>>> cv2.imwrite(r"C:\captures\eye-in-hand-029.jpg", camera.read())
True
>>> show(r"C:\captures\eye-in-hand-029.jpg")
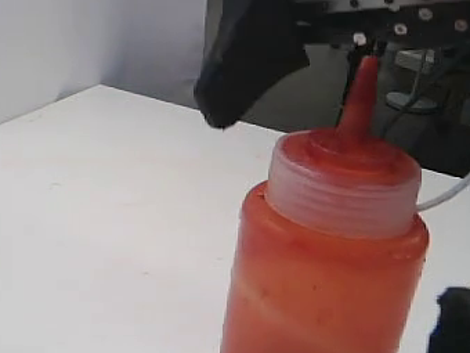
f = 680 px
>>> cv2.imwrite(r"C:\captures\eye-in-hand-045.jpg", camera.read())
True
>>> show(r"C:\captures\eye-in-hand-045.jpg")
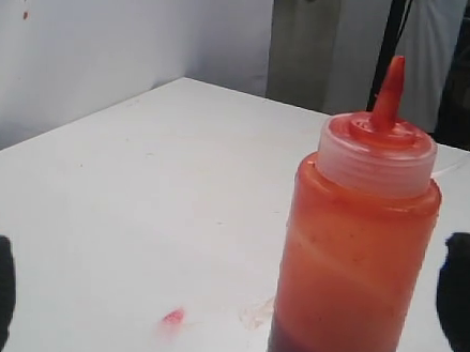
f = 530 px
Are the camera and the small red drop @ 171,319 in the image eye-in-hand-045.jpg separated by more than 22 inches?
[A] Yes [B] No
[B]

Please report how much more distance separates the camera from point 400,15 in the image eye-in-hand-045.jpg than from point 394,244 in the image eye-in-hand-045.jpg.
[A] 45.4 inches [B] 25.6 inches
[A]

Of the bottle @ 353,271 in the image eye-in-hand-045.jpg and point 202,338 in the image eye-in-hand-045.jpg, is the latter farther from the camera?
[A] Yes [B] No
[A]

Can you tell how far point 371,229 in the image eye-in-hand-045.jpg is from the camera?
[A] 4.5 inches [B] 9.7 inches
[B]

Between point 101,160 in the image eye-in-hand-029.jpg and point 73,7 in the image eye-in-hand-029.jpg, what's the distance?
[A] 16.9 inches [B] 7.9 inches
[B]

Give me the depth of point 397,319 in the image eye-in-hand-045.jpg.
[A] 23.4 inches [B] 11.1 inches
[B]

